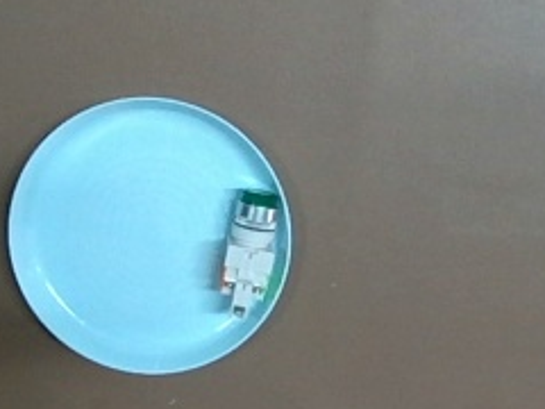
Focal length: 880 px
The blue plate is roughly 19 cm across.
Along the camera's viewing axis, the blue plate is 58 cm out.
